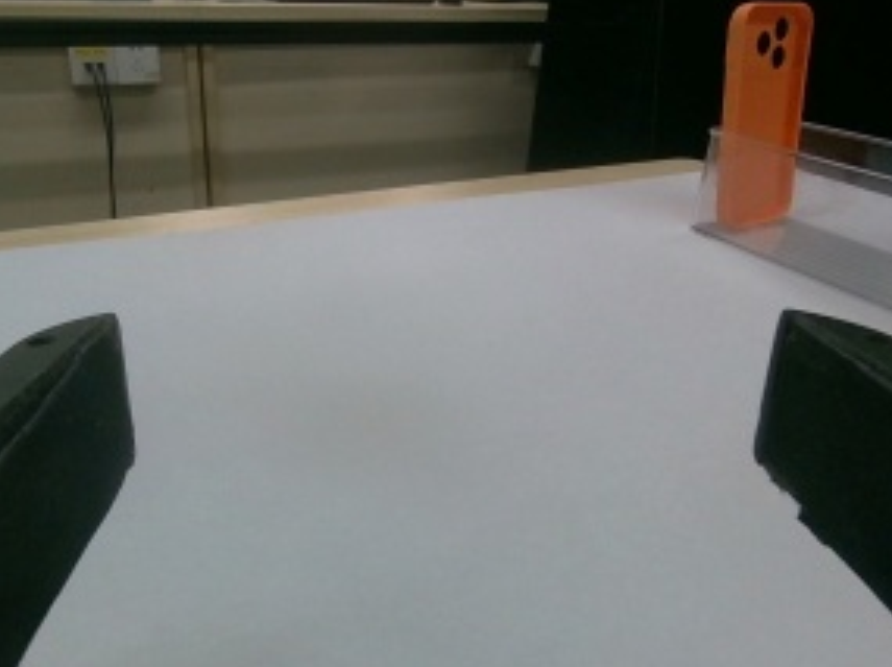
<question>How much does the orange case at 768,36 measure along its longest side? Use cm. Leave out the unit.</question>
<answer>14.7</answer>
<question>The orange case at 768,36 — depth? Use cm. Leave out the unit.</question>
<answer>45.9</answer>
